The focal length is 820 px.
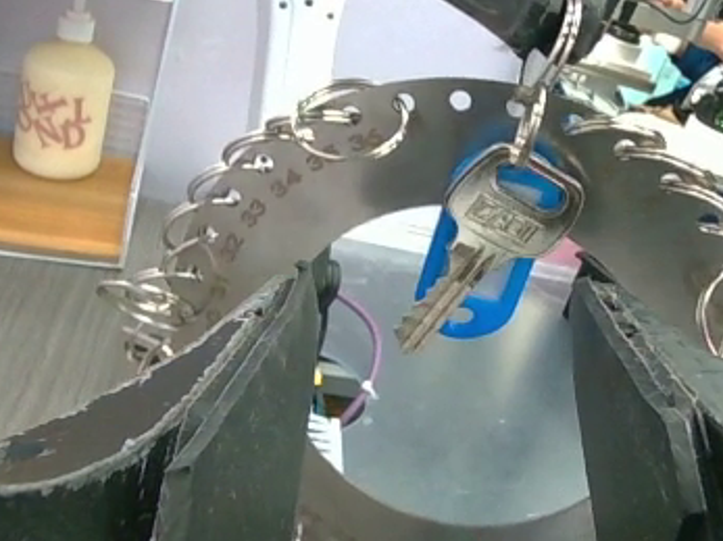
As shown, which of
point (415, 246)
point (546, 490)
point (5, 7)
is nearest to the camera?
point (546, 490)

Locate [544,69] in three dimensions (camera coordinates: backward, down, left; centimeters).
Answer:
(-14.9, -3.8, -3.4)

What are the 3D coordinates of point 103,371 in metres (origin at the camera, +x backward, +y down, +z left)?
(-0.633, 0.072, 0.186)

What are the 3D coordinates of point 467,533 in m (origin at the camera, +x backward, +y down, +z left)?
(-0.185, 0.058, -0.024)

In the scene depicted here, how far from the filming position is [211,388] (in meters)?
0.094

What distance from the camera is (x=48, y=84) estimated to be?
0.764 meters

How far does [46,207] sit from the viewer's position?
77.2 centimetres

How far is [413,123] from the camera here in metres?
0.164

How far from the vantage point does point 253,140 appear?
0.565 ft

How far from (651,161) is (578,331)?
0.152 feet

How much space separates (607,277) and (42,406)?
51.2 cm

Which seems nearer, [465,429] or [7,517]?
[7,517]

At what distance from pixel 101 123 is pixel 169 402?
77.0 cm

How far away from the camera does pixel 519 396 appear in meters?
0.743

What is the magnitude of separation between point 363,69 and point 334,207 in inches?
27.77

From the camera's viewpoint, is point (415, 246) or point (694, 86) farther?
point (694, 86)

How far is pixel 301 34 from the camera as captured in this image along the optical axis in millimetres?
558

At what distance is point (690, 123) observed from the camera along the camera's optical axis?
1.397 meters

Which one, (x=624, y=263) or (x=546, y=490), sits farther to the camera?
(x=546, y=490)

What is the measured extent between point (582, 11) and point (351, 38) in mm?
708

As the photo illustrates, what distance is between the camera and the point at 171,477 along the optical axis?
66mm

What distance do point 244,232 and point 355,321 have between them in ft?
1.954

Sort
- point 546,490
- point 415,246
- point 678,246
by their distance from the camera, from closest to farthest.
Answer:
point 678,246, point 546,490, point 415,246
